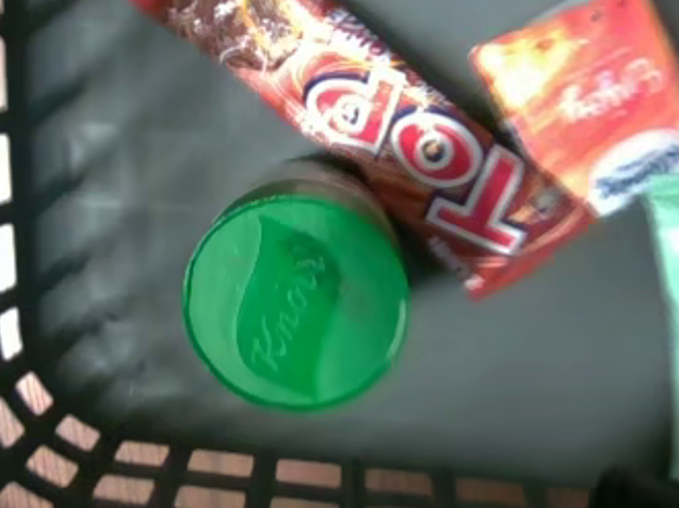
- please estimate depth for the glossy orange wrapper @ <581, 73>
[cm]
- about 21 cm
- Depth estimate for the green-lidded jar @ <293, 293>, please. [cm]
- about 16 cm
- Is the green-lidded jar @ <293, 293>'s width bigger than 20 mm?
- yes
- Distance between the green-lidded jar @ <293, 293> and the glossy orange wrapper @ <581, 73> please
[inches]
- about 5 in
